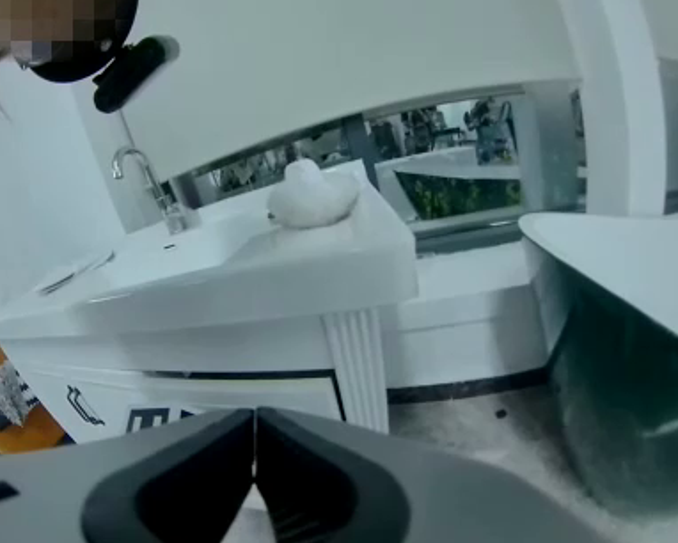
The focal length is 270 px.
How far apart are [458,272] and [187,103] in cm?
102.6

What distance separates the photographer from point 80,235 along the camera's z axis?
27.24 inches

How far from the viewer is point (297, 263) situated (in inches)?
7.30

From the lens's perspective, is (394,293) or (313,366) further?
(313,366)

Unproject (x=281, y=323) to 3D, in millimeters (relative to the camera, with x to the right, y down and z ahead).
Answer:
(-55, 52, 254)

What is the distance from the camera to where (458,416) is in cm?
87.9

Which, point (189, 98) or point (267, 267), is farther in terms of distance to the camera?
point (189, 98)

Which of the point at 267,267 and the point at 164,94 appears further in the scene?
the point at 164,94

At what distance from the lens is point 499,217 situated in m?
1.123

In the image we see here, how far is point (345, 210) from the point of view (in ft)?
1.181

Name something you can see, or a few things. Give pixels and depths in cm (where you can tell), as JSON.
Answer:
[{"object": "sink cabinet", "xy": [371, 350], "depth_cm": 26.1}, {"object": "tap", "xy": [173, 217], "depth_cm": 60.6}, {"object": "drawer", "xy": [240, 396]}]

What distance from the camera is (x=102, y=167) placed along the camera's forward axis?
1.991ft

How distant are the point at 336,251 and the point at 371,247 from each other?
23 mm

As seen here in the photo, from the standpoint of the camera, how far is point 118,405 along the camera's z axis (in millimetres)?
366

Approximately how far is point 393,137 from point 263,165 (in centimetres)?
70.9

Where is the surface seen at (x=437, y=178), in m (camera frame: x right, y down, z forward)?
(0.548, -0.496, 1.451)

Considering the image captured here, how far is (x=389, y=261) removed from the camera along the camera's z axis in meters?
0.182

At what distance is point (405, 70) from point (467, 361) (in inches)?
34.75
